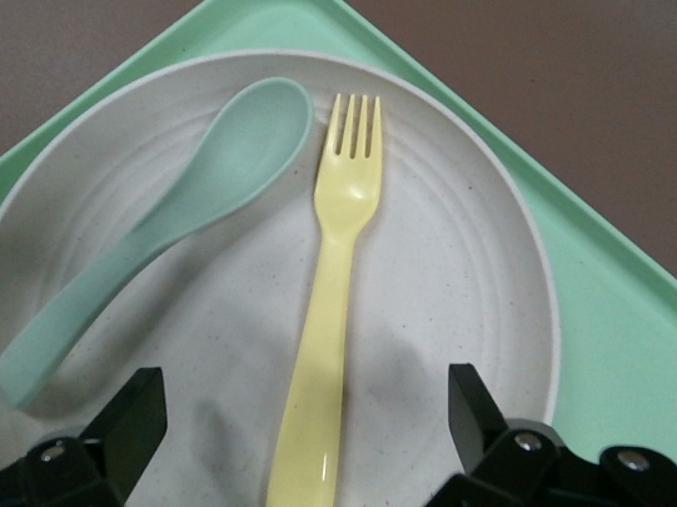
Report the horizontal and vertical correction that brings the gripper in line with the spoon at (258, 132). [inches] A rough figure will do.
left 1; up 3
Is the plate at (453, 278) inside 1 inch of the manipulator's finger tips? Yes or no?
No
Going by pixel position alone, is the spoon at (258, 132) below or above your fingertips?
Above
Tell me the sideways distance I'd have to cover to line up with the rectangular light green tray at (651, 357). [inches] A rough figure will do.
right 5
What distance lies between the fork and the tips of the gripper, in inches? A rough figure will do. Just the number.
1
